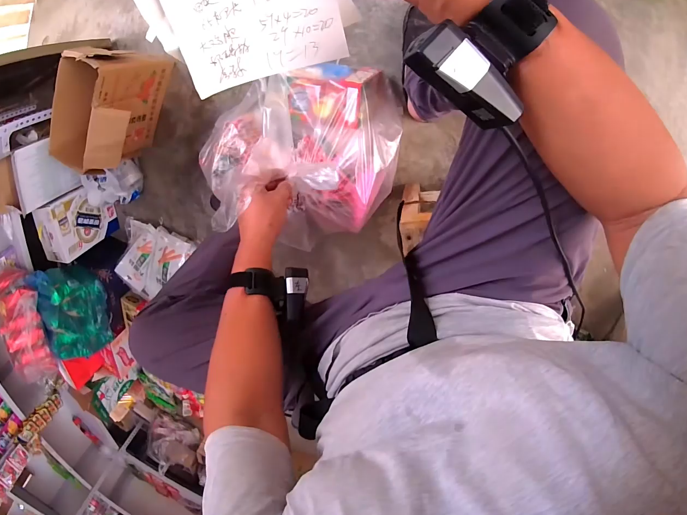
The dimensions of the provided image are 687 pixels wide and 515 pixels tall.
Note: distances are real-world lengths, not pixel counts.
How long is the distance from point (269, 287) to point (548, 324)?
324 mm

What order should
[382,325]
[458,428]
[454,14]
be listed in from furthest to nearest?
[382,325] > [458,428] > [454,14]

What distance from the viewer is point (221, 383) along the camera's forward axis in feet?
1.02

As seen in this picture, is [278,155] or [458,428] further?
[278,155]

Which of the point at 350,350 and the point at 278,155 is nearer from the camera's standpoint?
the point at 350,350

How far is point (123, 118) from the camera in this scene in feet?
2.03

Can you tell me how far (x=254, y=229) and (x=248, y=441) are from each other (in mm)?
280

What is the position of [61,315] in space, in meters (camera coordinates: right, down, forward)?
(-0.949, 0.172, 0.822)

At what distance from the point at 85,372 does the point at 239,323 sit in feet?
4.50

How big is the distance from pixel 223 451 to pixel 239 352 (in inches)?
4.26

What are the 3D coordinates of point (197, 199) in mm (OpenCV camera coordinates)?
(-425, -175, 911)

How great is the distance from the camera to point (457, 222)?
321 millimetres

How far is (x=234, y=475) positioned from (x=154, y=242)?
96.2 centimetres

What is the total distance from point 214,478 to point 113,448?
2.49 metres

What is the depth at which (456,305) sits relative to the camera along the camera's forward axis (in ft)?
1.06

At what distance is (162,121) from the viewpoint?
843mm

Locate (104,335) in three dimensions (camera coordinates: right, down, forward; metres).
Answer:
(-0.923, 0.284, 1.036)

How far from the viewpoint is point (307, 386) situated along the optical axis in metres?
0.43

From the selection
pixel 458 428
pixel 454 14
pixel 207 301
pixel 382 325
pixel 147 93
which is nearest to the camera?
pixel 454 14

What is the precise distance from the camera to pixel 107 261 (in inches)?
39.68

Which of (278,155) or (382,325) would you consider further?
(278,155)

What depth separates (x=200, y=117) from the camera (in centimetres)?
79.4

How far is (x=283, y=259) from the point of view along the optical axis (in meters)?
0.95
